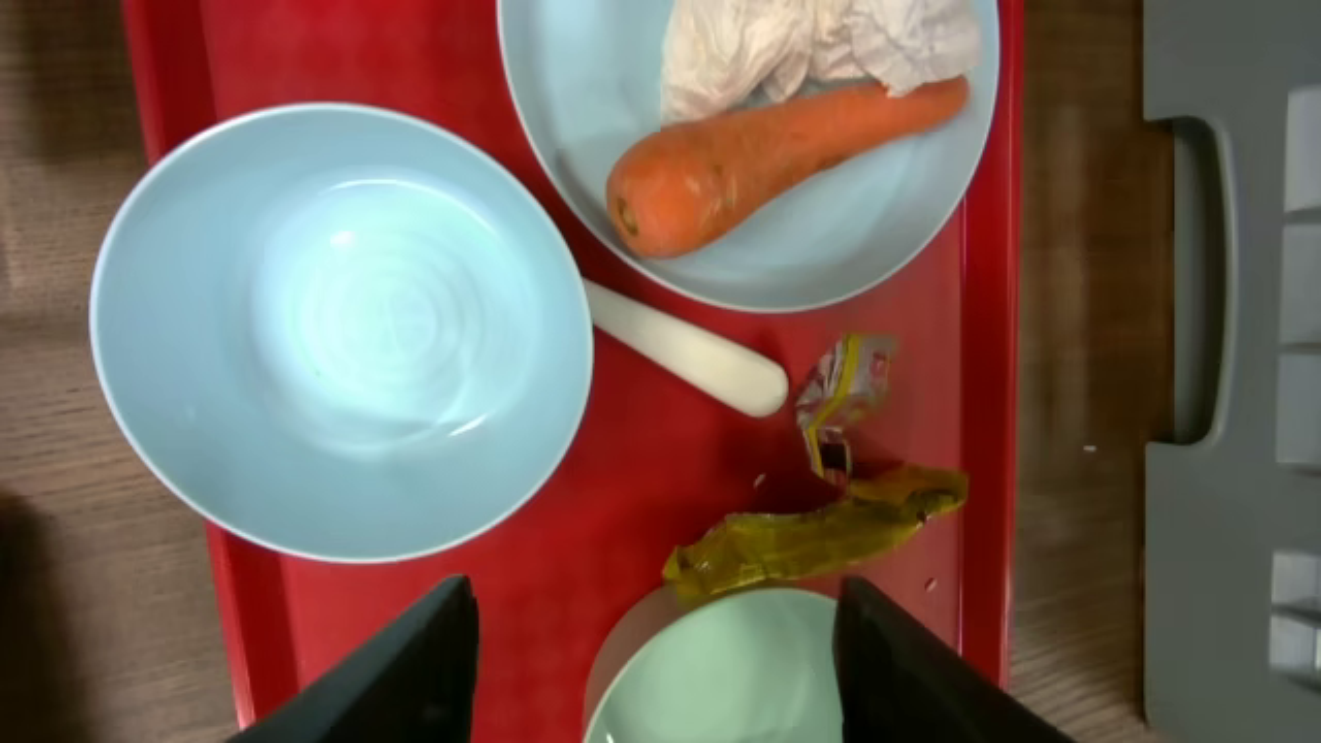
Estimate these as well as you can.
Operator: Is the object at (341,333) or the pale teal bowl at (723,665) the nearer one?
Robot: object at (341,333)
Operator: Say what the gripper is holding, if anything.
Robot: Nothing clearly held
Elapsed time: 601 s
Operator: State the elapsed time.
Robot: The elapsed time is 601 seconds.
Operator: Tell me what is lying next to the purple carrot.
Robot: The carrot is orange, not purple, and crumpled white tissue lies next to it.
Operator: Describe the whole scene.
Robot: A red tray on a wooden surface holds pale blue and pale green dishes, a white handle and some crumpled wrappers. One of the blue dishes contains a carrot and crumpled white tissue. Two dark gripper fingers show at the bottom, and a grey plastic object with a handle opening is on the right.
